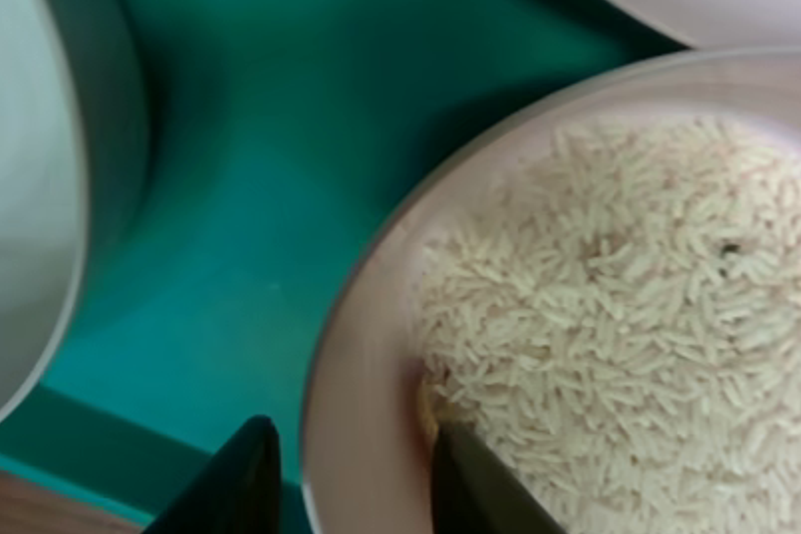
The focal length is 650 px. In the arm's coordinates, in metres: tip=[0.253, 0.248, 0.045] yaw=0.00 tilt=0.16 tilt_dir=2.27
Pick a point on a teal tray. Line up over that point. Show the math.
Teal tray: at (355, 16)
Going straight down, the gripper lands at: (363, 383)
Gap right in the image ~ -0.005 m
Gap up in the image ~ 0.061 m
Image right, in the arm's axes = (cos(yaw), sin(yaw)) = (cos(0.00), sin(0.00)) = (1.000, 0.000)
Image up, in the arm's axes = (-sin(yaw), cos(yaw)) = (0.000, 1.000)
Move = gap right * image right + gap up * image up = -0.005 * (1.000, 0.000) + 0.061 * (0.000, 1.000) = (-0.005, 0.061) m
Target = tip + move = (0.253, 0.248) + (-0.005, 0.061) = (0.248, 0.309) m
Length of the move = sqrt((-0.005)**2 + 0.061**2) = 0.061 m
Lined up already (within 0.02 m)? 0.061 >= 0.02, so no
